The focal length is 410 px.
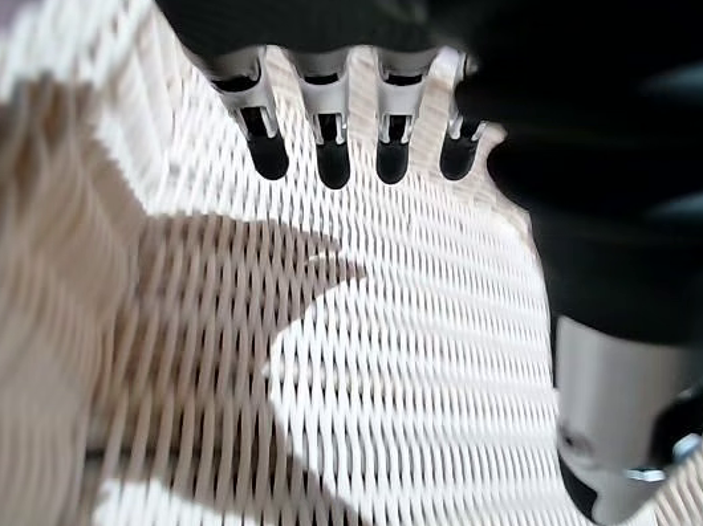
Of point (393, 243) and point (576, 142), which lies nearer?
point (576, 142)

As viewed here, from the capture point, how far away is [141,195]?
0.13 meters

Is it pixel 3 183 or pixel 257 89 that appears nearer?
pixel 3 183

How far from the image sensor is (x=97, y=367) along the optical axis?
103mm

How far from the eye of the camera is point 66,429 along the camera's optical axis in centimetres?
8.9

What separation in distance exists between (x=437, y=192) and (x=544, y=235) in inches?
8.31

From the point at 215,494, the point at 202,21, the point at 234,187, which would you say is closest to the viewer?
the point at 202,21

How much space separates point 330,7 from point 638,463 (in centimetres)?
8.9

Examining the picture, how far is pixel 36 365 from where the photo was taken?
0.08 meters

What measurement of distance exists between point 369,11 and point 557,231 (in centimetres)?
4.5

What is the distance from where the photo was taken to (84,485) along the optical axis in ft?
0.29

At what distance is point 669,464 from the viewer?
68 mm

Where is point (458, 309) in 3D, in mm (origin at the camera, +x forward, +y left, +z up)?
(218, -56, -25)

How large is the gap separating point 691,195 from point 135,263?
128mm

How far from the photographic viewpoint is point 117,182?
0.369 ft

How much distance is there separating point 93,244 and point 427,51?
88mm

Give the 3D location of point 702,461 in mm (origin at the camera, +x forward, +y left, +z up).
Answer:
(227, -193, -110)

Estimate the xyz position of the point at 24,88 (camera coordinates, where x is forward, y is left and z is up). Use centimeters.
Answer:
(8.7, 6.8, 3.6)

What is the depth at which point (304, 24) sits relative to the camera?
72 mm

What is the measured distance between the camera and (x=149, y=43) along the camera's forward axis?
0.396ft

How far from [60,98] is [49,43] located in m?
0.02

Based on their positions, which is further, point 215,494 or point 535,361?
point 535,361

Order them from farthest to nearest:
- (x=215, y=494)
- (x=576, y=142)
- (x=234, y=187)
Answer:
(x=234, y=187) > (x=215, y=494) > (x=576, y=142)
